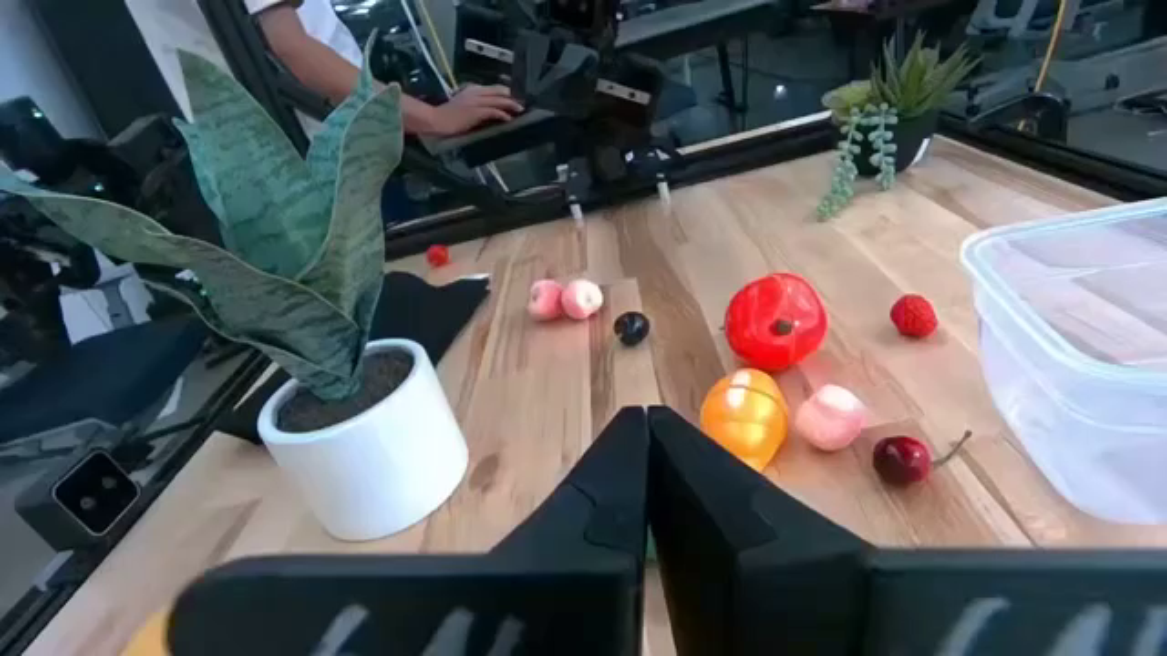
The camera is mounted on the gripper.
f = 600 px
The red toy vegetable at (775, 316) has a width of 2 inches.
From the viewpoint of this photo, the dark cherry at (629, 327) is 17 inches away.
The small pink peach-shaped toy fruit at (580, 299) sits 19 inches from the camera.
